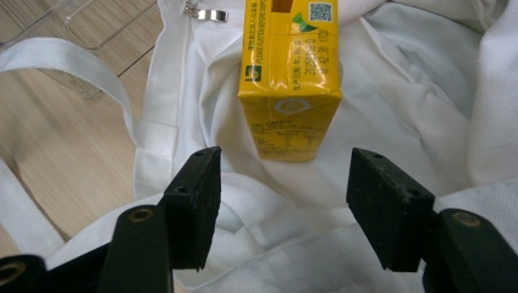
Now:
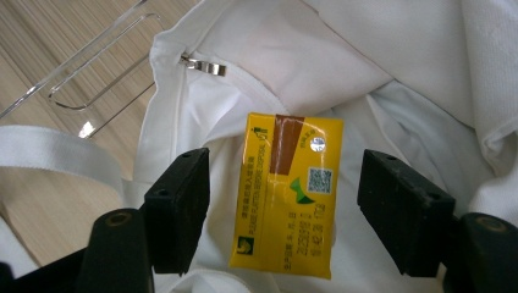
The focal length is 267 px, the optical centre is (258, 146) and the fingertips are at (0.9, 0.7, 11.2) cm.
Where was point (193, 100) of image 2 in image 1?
[198, 40]
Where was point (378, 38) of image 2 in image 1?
out of view
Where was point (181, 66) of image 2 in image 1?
[186, 18]
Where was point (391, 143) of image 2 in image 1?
[392, 62]
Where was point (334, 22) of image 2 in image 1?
out of view
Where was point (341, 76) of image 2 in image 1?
out of view
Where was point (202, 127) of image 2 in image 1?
[207, 61]
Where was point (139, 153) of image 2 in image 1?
[148, 90]
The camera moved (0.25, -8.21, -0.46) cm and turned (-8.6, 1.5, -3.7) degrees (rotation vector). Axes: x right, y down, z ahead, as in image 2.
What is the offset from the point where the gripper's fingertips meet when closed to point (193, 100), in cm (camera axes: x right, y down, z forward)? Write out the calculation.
In image 1: (198, 40)
Lens distortion: small
With the camera's turn undone = (198, 40) rotated by (8.6, -1.5, 3.7) degrees = (195, -15)
Disparity in y = -15 - 100 = -115 px
Pixels from centre = -15 - 146 = -161 px
Depth = (focal length * move down - pixels from centre * move ahead) / disparity = (267 * (-8.21) - (-161) * (-0.46)) / (-115) = (-2192.07 - 74.06) / (-115) = -2266.13 / (-115) = 19.7 cm
Right of the camera = (x - centre x) * depth / focal length = (193 - 258) * 19.7 / 267 = -4.8 cm
Down from the camera = (y - centre y) * depth / focal length = (100 - 146) * 19.7 / 267 = -3.4 cm
From the fingertips = (right, down, depth) - fingertips = (-4.8, -3.4, 19.7) - (0.9, 0.7, 11.2) = (-5.7, -4.1, 8.5) cm
Is that point where the fingertips would close? no
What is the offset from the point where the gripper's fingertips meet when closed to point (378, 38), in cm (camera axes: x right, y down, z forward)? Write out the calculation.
In image 1: out of view, so can't triangulate
Depth by eye ≈ 16.4 cm
Right of the camera = (x - centre x) * depth / focal length = (378 - 258) * 16.4 / 267 = 7.4 cm
Down from the camera = (y - centre y) * depth / focal length = (38 - 146) * 16.4 / 267 = -6.6 cm
From the fingertips = (right, down, depth) - fingertips = (7.4, -6.6, 16.4) - (0.9, 0.7, 11.2) = (6.5, -7.3, 5.2) cm
Is that point where the fingertips would close? no
